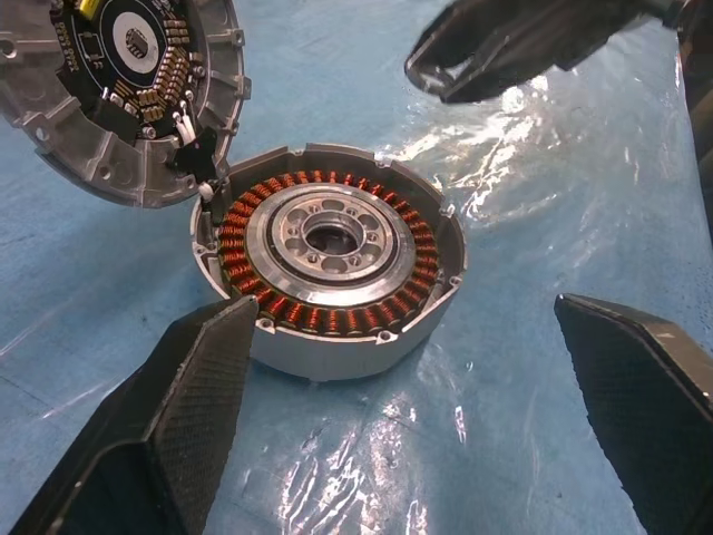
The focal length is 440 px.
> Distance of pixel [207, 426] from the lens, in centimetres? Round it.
The camera is 7 centimetres from pixel [207, 426].
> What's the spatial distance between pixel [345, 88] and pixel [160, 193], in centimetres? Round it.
About 19 centimetres, straight-line.
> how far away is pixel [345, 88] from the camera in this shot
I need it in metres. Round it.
It's about 0.28 metres away.
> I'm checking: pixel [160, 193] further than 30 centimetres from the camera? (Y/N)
N.
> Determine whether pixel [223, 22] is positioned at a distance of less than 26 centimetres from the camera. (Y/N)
Y.
